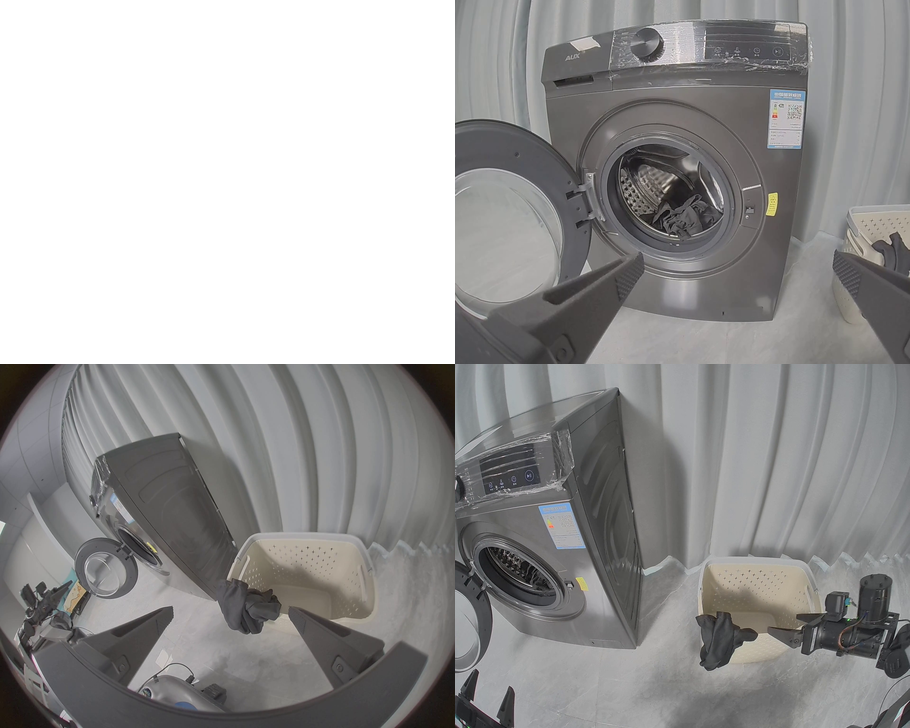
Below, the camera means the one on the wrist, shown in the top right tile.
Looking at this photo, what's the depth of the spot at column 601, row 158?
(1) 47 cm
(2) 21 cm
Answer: (1) 47 cm
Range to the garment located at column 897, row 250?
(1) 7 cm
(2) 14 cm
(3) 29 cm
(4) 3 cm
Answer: (3) 29 cm
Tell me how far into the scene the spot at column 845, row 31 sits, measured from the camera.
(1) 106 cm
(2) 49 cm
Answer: (2) 49 cm
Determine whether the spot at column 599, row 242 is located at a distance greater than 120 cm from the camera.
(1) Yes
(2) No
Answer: (2) No
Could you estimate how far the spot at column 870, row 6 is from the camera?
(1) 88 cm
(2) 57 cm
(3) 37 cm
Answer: (3) 37 cm
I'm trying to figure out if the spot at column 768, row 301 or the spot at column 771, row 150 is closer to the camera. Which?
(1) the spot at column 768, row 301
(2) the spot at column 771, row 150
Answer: (2) the spot at column 771, row 150
